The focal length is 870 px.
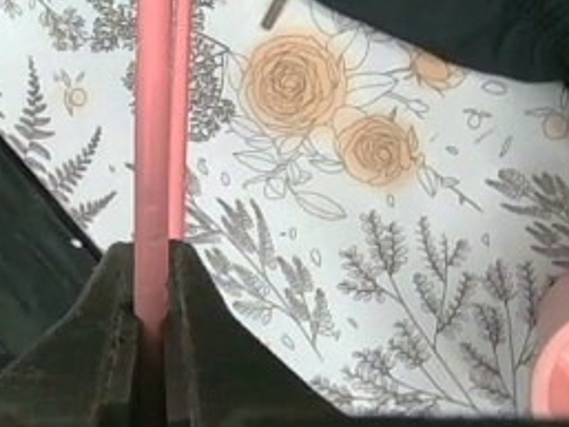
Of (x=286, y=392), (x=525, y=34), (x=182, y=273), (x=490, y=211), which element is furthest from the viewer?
(x=490, y=211)

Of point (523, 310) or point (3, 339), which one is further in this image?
point (3, 339)

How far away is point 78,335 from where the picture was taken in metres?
0.099

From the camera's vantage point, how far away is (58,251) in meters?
0.370

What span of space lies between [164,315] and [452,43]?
0.241 metres

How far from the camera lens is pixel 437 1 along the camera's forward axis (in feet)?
1.043

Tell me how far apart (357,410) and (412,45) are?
14.5 centimetres

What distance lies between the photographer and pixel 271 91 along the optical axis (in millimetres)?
344

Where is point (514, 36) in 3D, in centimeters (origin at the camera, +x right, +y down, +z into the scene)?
(8.0, -6.3, 31.5)

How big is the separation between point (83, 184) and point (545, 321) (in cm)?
18.7

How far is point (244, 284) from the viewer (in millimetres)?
358

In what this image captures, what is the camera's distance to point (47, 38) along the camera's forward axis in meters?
0.356

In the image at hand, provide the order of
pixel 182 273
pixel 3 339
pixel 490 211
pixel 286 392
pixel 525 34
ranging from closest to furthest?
pixel 286 392, pixel 182 273, pixel 525 34, pixel 490 211, pixel 3 339

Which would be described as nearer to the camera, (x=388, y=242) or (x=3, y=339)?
(x=388, y=242)

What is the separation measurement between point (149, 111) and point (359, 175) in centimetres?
24.4

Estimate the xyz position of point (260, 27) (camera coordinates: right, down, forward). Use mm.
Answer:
(-10, -73, 341)

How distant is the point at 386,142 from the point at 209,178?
7.2cm

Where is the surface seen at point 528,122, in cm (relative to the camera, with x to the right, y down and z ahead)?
(8.8, -3.4, 33.1)

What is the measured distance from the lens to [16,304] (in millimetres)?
376

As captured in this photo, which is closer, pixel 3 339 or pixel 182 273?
pixel 182 273

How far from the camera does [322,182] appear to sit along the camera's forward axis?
34.6 centimetres

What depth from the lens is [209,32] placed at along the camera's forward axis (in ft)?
1.128

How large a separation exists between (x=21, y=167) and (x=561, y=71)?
21.9 centimetres
